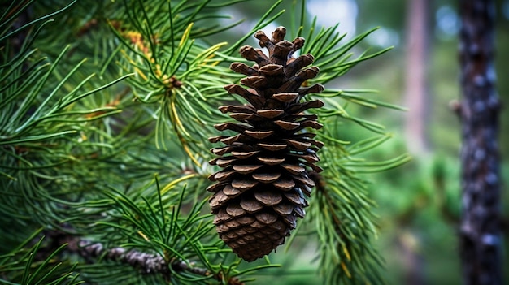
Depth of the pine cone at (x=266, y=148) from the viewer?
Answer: It's roughly 37.3 cm from the lens.
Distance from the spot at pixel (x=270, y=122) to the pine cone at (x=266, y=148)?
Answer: Estimated: 1.6 cm.
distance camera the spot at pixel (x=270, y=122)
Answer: Close to 38.0 cm.
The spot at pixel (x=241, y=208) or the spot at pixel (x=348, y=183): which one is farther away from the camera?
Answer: The spot at pixel (x=348, y=183) is the more distant one.
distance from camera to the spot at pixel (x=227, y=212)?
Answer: I'd estimate 37.3 cm.
